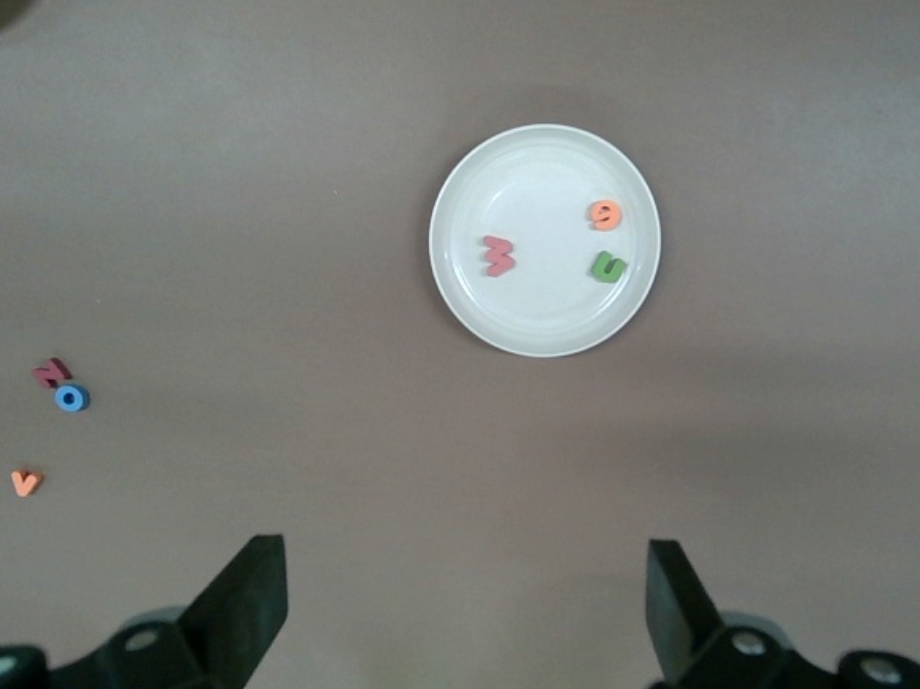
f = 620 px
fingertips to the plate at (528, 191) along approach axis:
39.0 cm
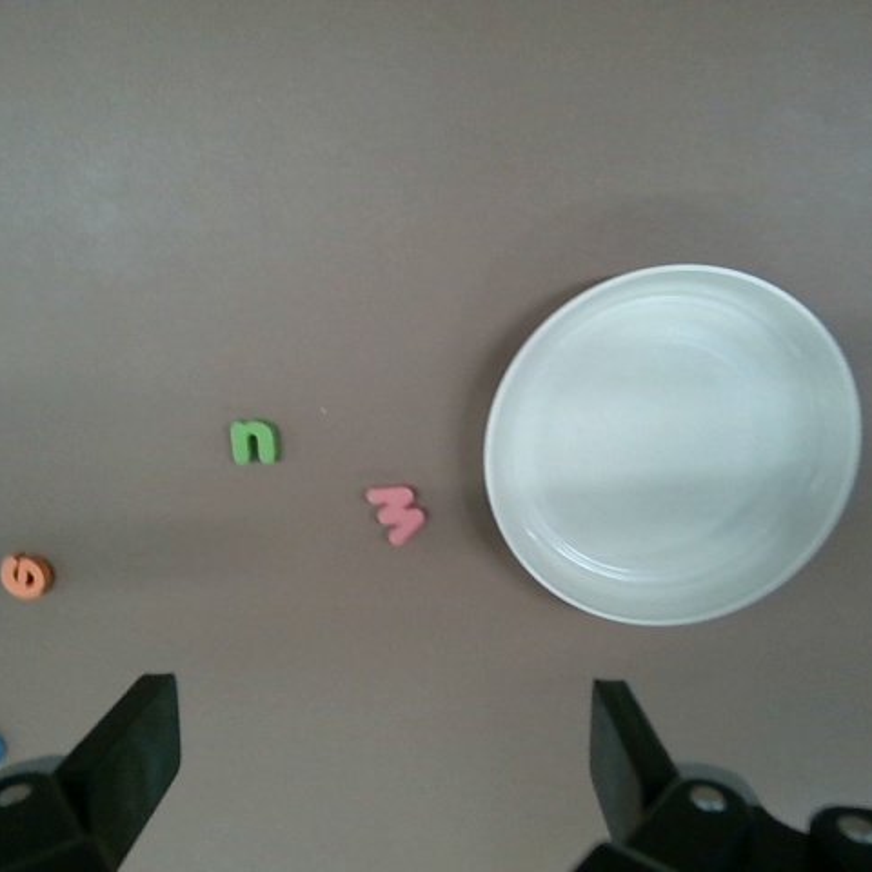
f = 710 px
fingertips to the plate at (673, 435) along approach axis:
23.0 cm
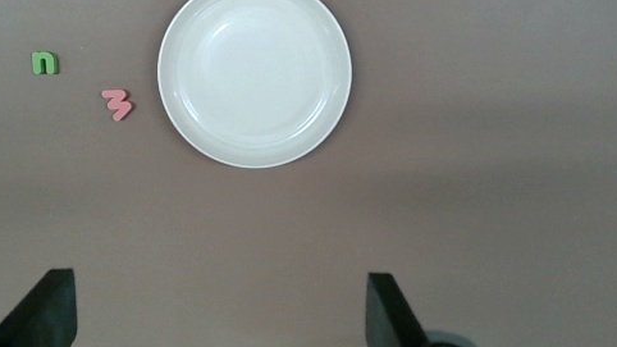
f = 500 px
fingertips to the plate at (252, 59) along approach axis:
37.0 cm
